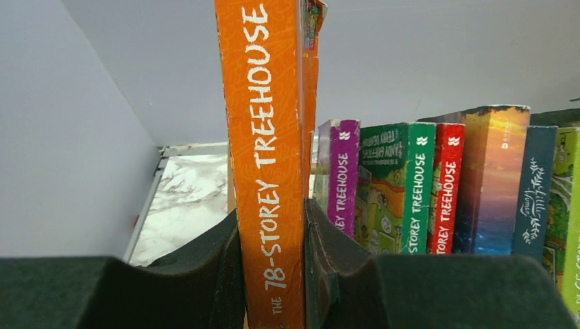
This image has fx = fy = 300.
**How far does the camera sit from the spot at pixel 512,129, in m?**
0.200 metres

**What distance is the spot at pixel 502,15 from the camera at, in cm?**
39.5 centimetres

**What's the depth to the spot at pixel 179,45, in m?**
0.446 metres

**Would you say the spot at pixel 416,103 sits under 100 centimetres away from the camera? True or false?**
True

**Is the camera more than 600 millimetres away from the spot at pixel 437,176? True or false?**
False

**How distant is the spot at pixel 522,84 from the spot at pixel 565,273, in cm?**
37.9 centimetres

